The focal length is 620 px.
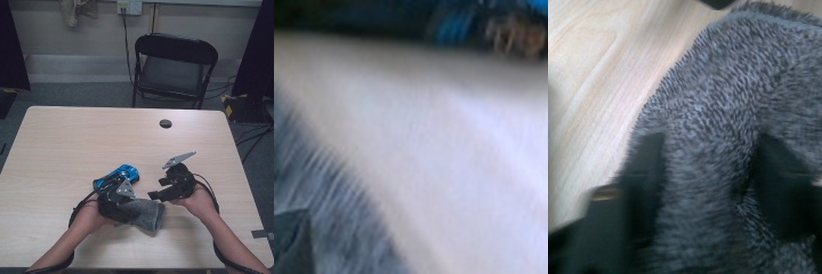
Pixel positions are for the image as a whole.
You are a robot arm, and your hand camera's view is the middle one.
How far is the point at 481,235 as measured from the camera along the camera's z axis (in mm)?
155

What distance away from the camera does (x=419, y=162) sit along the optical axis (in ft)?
0.556

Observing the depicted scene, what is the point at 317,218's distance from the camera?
157 millimetres

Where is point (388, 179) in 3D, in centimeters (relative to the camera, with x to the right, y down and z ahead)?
(-0.6, 1.2, 16.9)

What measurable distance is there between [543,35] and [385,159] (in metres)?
0.054

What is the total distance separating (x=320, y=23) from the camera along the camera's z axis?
193 millimetres

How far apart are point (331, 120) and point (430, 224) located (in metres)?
0.046

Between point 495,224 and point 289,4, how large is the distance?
0.091 metres

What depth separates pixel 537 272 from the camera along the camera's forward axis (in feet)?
0.481

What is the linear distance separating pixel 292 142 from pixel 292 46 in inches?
1.78

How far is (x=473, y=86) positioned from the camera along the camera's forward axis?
0.177m

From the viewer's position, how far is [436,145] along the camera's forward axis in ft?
0.560

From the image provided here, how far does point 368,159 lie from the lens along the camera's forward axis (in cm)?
17.4

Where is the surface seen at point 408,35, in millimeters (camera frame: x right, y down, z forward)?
(-1, -29, 184)

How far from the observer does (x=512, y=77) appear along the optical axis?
0.575ft

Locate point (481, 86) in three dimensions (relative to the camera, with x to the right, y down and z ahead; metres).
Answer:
(0.020, -0.014, 0.176)
